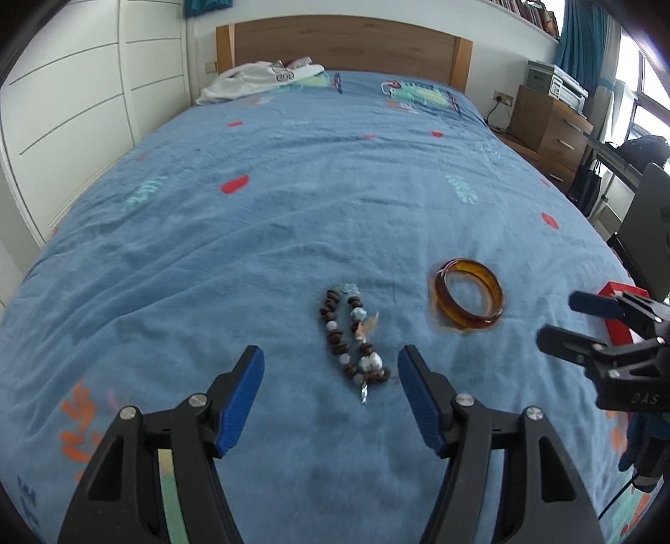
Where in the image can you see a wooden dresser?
(549, 126)

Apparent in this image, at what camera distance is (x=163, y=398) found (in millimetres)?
146

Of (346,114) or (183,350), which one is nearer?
(183,350)

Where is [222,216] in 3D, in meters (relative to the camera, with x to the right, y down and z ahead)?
(-0.123, -0.073, 0.266)

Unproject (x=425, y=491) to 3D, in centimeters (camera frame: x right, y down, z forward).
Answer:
(6.1, 13.8, 11.9)

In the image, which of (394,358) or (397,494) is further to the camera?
(394,358)

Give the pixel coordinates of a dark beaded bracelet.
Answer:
(354, 335)

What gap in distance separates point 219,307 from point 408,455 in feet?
0.595

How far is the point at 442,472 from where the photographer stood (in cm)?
12.6

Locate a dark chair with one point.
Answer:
[645,234]

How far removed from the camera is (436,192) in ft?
1.112

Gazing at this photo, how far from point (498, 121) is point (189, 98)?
220.3 cm

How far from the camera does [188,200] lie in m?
0.293

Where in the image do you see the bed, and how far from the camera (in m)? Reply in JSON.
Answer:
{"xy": [293, 201], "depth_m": 0.290}

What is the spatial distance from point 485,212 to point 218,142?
1.719 ft

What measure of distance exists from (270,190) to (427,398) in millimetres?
298

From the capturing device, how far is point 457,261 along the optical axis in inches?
9.17

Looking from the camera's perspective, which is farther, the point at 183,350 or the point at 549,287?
the point at 549,287

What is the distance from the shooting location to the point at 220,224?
0.258m

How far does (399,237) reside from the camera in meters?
0.259

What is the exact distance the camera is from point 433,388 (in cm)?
7.8

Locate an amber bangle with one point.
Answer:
[468, 297]
